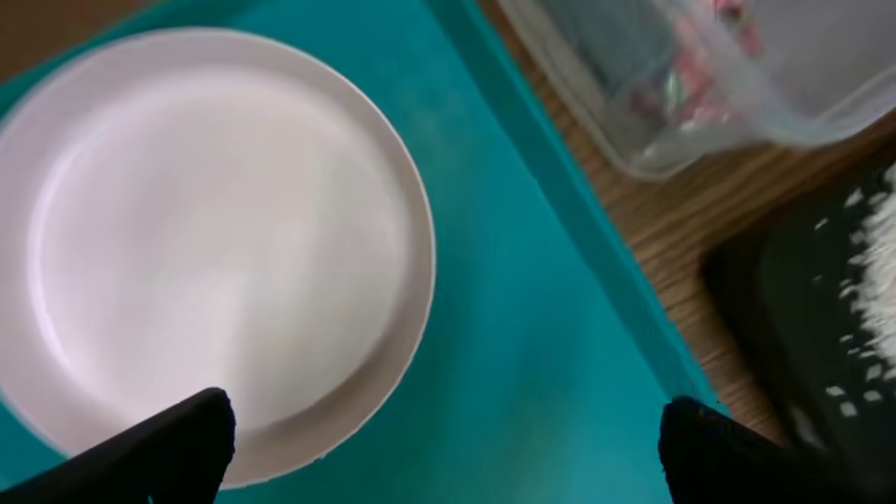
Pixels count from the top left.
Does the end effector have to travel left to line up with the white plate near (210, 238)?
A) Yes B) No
A
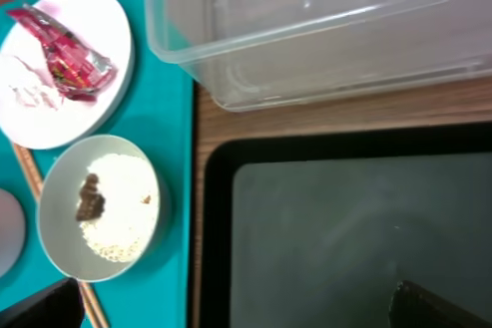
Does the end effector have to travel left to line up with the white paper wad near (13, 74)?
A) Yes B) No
A
